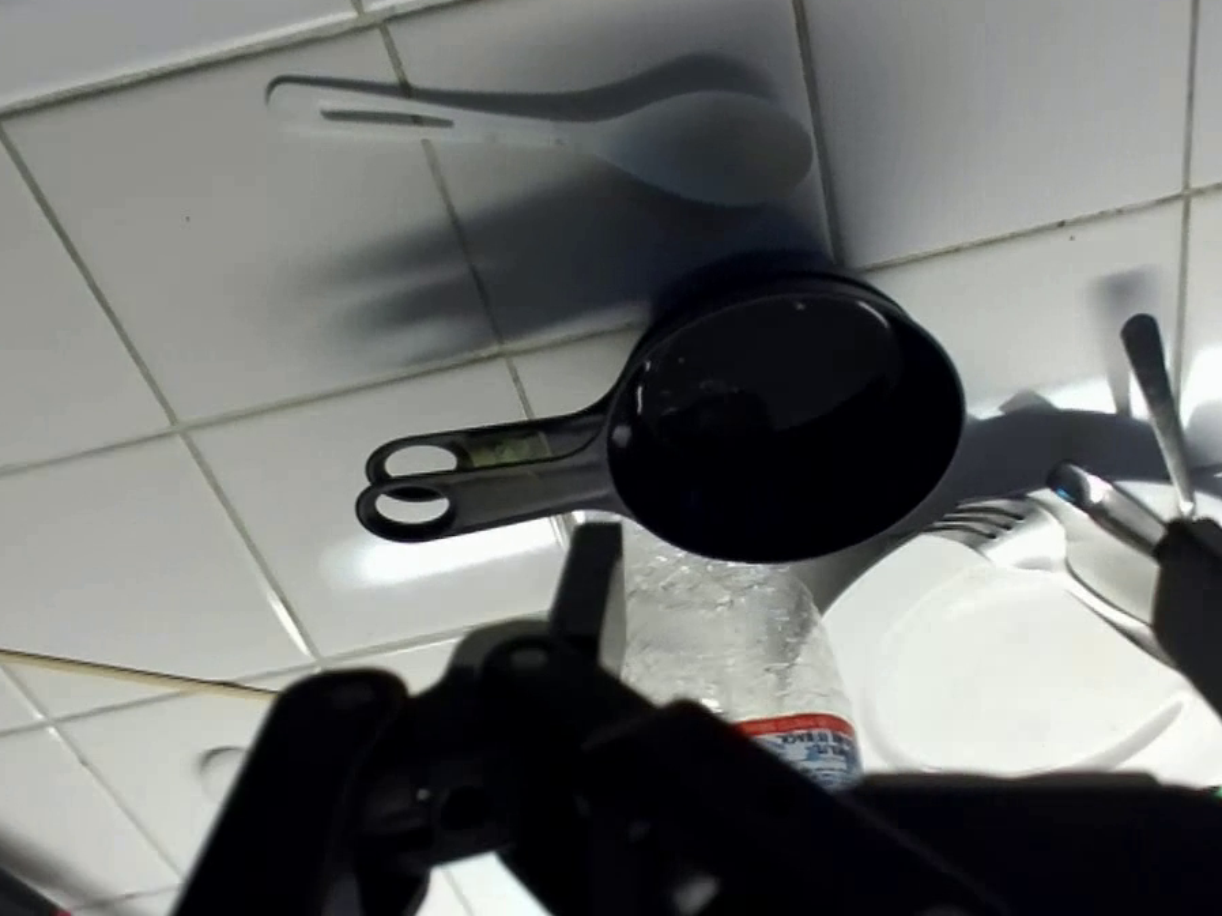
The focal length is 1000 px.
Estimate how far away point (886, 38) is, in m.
0.283
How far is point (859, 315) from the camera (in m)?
0.307
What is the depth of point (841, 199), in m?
0.307
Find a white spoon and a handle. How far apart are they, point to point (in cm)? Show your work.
White spoon: at (711, 144), depth ≈ 28.7 cm
Handle: at (336, 110), depth ≈ 27.9 cm
Difference in the image plane ≈ 10.5 cm
Depth difference = 28.7 - 27.9 = 0.8 cm
Straight-line distance = √(difference in the image plane² + depth difference²) = √(10.5² + 0.8²) = 10.5 cm
